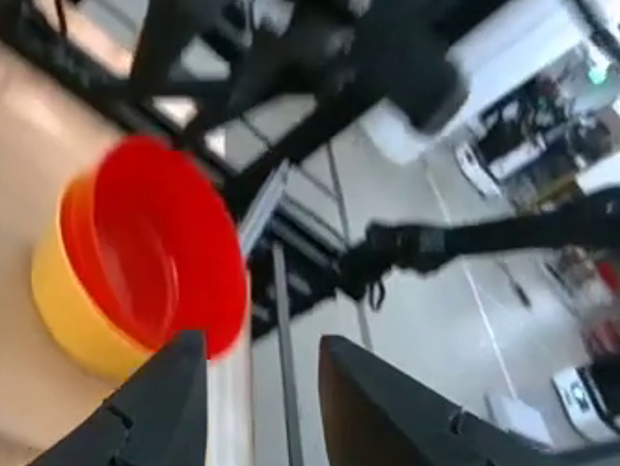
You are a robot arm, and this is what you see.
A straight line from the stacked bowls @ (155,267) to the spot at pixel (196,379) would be 27.7 cm long.
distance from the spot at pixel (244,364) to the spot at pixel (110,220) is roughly 13.2 cm
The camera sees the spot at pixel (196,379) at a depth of 8.3 cm.
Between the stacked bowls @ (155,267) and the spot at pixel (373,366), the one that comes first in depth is the spot at pixel (373,366).
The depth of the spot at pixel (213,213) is 34.4 cm.
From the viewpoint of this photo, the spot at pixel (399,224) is 95.5 cm away.
